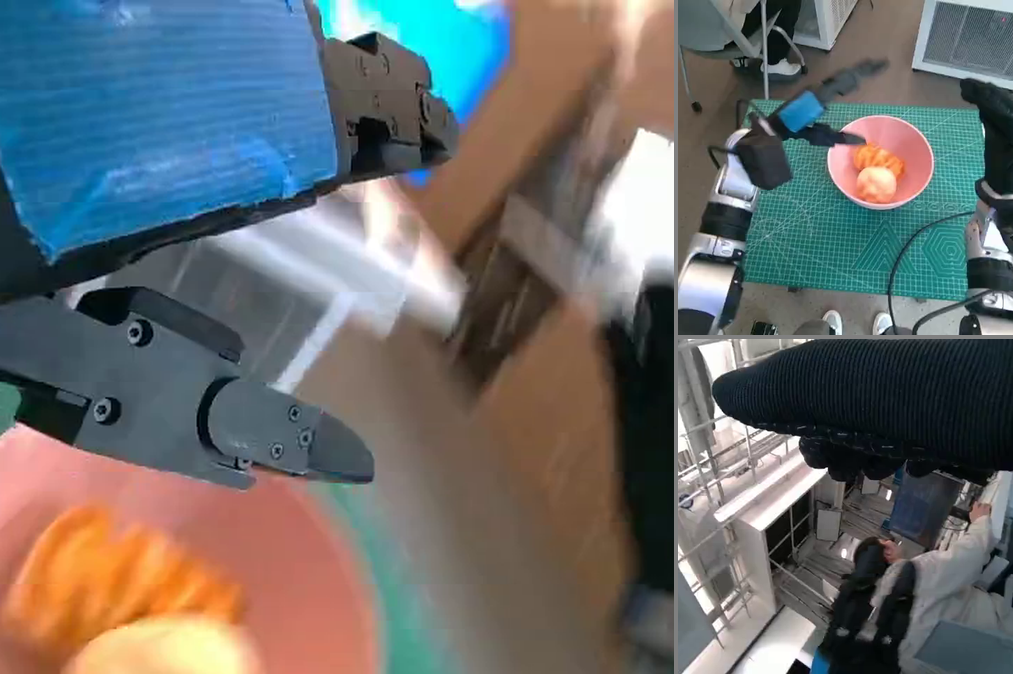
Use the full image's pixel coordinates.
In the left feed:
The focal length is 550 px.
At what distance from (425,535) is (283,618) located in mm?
1692

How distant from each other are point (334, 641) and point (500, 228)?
3352mm

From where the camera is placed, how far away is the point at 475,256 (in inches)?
136.57

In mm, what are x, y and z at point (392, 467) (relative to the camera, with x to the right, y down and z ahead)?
(211, 493, 2083)

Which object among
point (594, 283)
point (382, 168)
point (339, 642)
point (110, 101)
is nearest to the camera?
point (110, 101)

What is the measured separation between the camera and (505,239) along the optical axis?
132.00 inches

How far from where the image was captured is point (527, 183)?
325.7 centimetres

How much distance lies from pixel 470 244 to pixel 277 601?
3368 millimetres

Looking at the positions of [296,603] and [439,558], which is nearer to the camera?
[296,603]

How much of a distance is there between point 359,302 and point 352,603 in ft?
3.033

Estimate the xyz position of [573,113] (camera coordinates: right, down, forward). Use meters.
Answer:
(1.340, -1.269, 3.073)

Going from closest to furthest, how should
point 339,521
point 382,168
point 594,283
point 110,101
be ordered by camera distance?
point 110,101 → point 382,168 → point 339,521 → point 594,283

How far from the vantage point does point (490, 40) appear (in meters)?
1.091

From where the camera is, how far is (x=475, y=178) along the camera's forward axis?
339.8 cm

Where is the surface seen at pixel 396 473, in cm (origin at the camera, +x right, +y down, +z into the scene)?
(22.6, 51.6, 207.0)

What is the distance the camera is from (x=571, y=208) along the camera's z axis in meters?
3.142

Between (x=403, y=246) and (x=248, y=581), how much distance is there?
1132 mm

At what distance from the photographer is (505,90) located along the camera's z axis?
127.29 inches

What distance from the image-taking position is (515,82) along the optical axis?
10.478ft

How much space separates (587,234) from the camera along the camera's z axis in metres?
3.069

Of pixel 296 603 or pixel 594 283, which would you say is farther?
pixel 594 283

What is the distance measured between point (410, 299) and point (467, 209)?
2.462 metres
